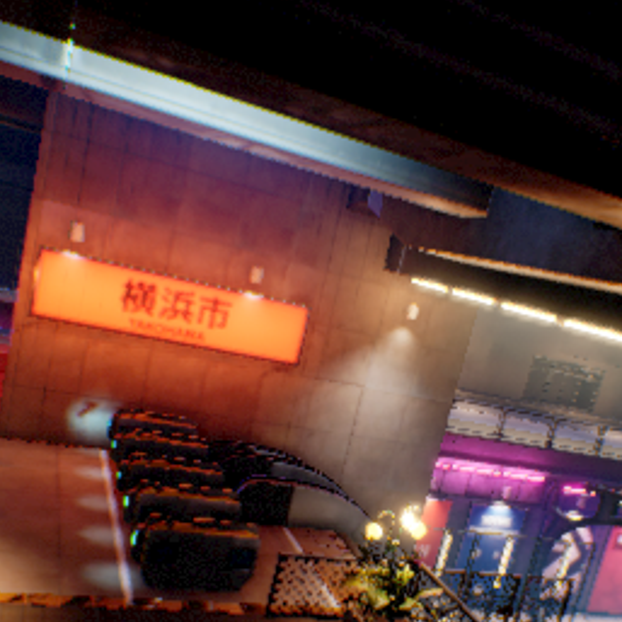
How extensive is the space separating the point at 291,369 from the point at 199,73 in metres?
13.9

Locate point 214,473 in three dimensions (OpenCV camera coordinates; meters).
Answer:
(-2.07, 3.62, 17.00)

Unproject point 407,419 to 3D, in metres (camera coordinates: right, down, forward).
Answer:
(2.99, 3.35, 23.04)

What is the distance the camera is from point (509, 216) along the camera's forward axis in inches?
533

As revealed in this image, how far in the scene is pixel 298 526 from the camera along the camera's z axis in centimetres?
1769

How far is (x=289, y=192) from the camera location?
2112 cm

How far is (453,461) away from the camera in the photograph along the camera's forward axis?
28.4 meters

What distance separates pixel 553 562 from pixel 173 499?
21.3m

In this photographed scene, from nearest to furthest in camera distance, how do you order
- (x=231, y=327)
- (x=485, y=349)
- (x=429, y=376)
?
(x=231, y=327), (x=429, y=376), (x=485, y=349)

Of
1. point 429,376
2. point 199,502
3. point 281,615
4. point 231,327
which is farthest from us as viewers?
point 429,376

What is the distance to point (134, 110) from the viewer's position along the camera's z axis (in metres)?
13.4

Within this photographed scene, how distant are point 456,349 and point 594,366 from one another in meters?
35.6

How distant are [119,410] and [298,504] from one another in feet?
19.0

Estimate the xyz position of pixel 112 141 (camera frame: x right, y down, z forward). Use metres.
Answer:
(-4.53, -3.81, 19.79)

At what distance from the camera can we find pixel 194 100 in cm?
1269

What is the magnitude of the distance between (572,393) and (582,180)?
163 ft

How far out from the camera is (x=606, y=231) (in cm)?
1093

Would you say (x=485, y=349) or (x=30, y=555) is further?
(x=485, y=349)

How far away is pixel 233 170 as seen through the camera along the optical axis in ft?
67.7

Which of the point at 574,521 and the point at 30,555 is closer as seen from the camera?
the point at 30,555

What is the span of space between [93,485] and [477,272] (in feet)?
32.3

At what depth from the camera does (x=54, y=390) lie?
66.0 feet
